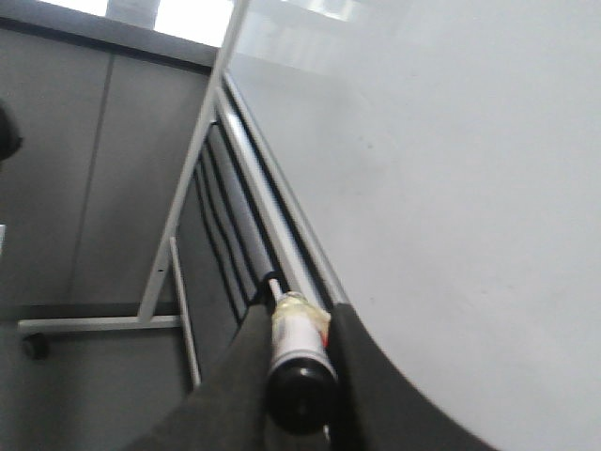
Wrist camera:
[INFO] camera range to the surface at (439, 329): 33cm
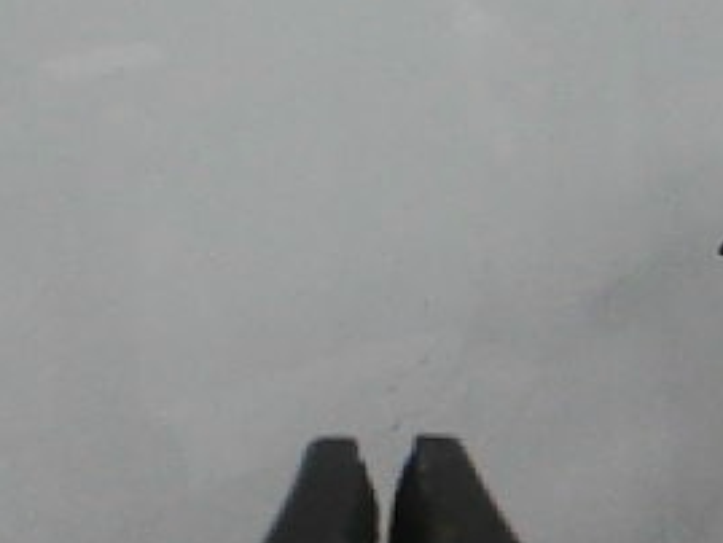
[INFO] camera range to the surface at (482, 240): 38cm
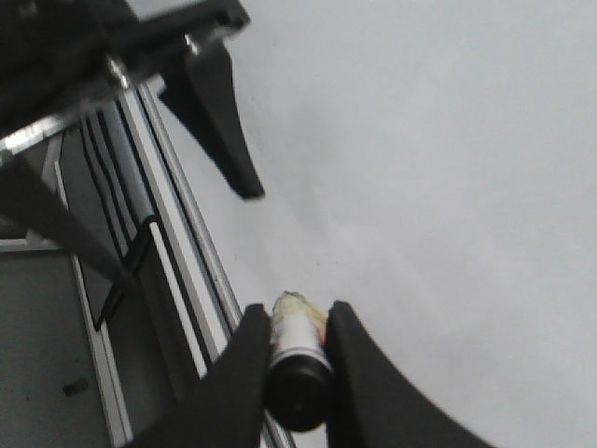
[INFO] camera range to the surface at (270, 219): 39cm
